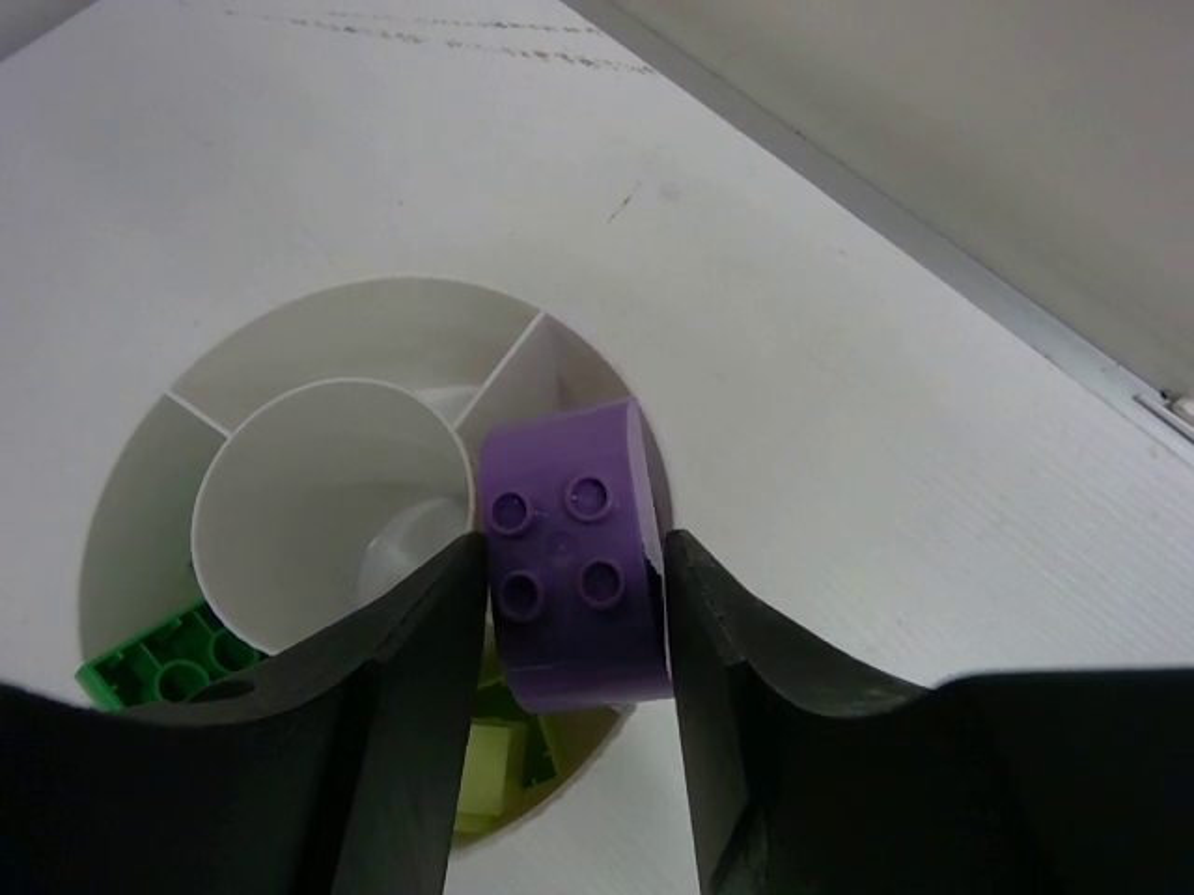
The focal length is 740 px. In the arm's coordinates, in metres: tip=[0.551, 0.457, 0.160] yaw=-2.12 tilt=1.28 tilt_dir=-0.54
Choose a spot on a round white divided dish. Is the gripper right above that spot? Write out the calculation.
Round white divided dish: at (357, 299)
Going straight down, the gripper lands at: (574, 548)
Error right in the picture ≈ -0.062 m
Error up in the picture ≈ 0.079 m
Picture right, in the arm's axes = (cos(yaw), sin(yaw)) = (cos(-2.12), sin(-2.12)) = (-0.522, -0.853)
Picture up, in the arm's axes = (-sin(yaw), cos(yaw)) = (0.853, -0.522)
Move = error right · picture right + error up · picture up = -0.062 · (-0.522, -0.853) + 0.079 · (0.853, -0.522) = (0.100, 0.012) m
New position = tip + move = (0.551, 0.457) + (0.100, 0.012) = (0.651, 0.469) m
Distance to move = √(0.100² + 0.012²) = 0.101 m
Lined up (within 0.02 m)? 0.101 ≥ 0.02, so no
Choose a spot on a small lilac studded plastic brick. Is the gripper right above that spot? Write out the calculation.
Small lilac studded plastic brick: at (564, 636)
Going straight down, the gripper lands at: (574, 548)
Error right in the picture ≈ -0.002 m
Error up in the picture ≈ -0.019 m
Picture right, in the arm's axes = (cos(yaw), sin(yaw)) = (cos(-2.12), sin(-2.12)) = (-0.522, -0.853)
Picture up, in the arm's axes = (-sin(yaw), cos(yaw)) = (0.853, -0.522)
Move = error right · picture right + error up · picture up = -0.002 · (-0.522, -0.853) + (-0.019) · (0.853, -0.522) = (-0.015, 0.012) m
New position = tip + move = (0.551, 0.457) + (-0.015, 0.012) = (0.536, 0.469) m
Distance to move = √((-0.015)² + 0.012²) = 0.019 m
Lined up (within 0.02 m)? 0.019 < 0.02, so yes
